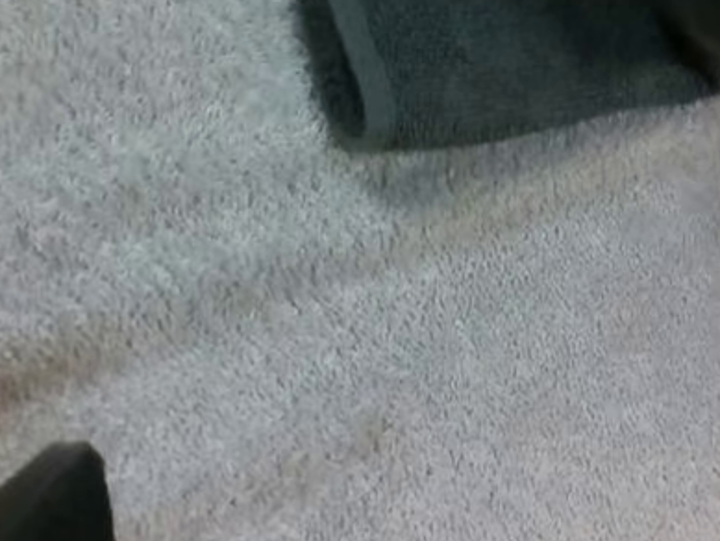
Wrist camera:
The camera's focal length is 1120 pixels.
> Does the spot at (284, 354) fall at a range of less than 0.7 meters from the camera? Reply YES or NO.
YES
> Say how far the spot at (611, 367) is from the spot at (284, 354). Use metres. Answer in a sentence.
The real-world distance between the spot at (611, 367) and the spot at (284, 354) is approximately 0.110 meters.
> From this vantage point, how far off is the spot at (45, 10), in metres? Answer in a sentence.
The camera sees the spot at (45, 10) at a depth of 0.266 meters.
